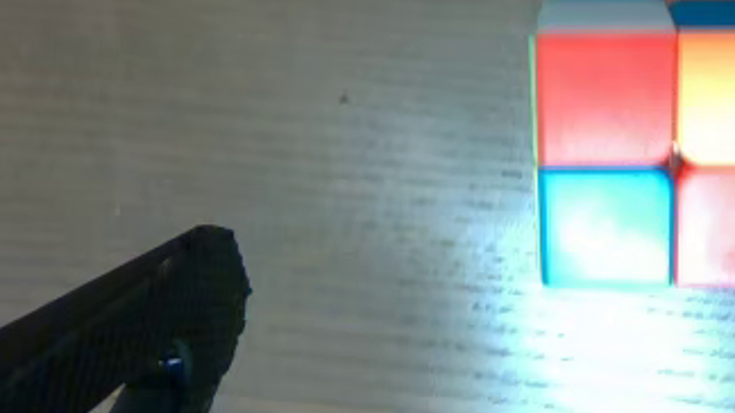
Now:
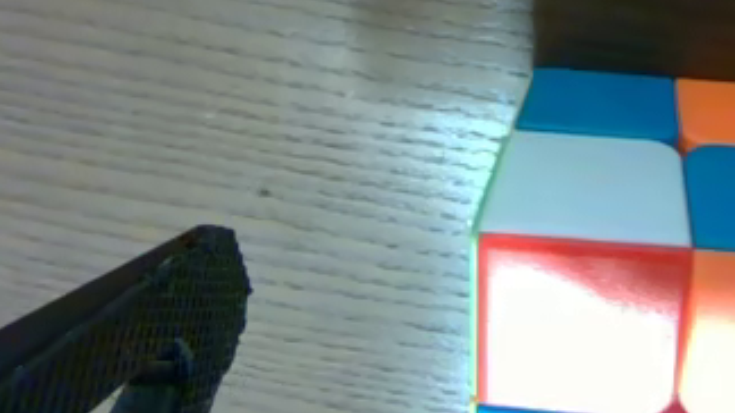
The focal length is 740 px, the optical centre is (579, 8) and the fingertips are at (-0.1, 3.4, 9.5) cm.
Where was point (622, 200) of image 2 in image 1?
[627, 15]
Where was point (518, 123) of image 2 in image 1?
out of view
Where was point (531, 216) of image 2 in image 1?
[568, 25]
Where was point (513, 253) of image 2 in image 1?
[558, 47]
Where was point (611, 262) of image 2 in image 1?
[624, 47]
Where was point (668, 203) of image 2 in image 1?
[658, 17]
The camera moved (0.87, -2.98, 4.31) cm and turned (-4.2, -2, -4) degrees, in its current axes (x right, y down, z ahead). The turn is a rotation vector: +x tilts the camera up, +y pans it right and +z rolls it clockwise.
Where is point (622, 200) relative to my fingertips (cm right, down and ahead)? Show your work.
Same point in image 1: (627, 15)
Lens distortion: small
Corrected for the turn = (627, 15) rotated by (4.2, 2, 4) degrees = (654, -35)
Shift in y = -35 − 200 = -235 px
Pixels from centre = -35 − 8 = -43 px
Depth = (focal length × move down − pixels from centre × move ahead) ÷ shift = (740 × (-2.98) − (-43) × 4.31) ÷ (-235) = (-2205.2 − (-185.33)) ÷ (-235) = -2019.87 ÷ (-235) = 8.6 cm
Right of the camera = (x − centre x) × depth ÷ focal length = (622 − 579) × 8.6 ÷ 740 = 0.5 cm
Down from the camera = (y − centre y) × depth ÷ focal length = (200 − 8) × 8.6 ÷ 740 = 2.2 cm
Offset = (right, down, depth) − fingertips = (0.5, 2.2, 8.6) − (-0.1, 3.4, 9.5) = (0.6, -1.2, -0.9) cm
Between the fingers? maybe
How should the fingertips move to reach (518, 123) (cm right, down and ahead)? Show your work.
Same point in image 1: out of view, so can't triangulate
Estimated depth ≈ 10.7 cm
Right of the camera = (x − centre x) × depth ÷ focal length = (518 − 579) × 10.7 ÷ 740 = -0.9 cm
Down from the camera = (y − centre y) × depth ÷ focal length = (123 − 8) × 10.7 ÷ 740 = 1.7 cm
Offset = (right, down, depth) − fingertips = (-0.9, 1.7, 10.7) − (-0.1, 3.4, 9.5) = (-0.8, -1.7, 1.2) cm
Between the fingers? no
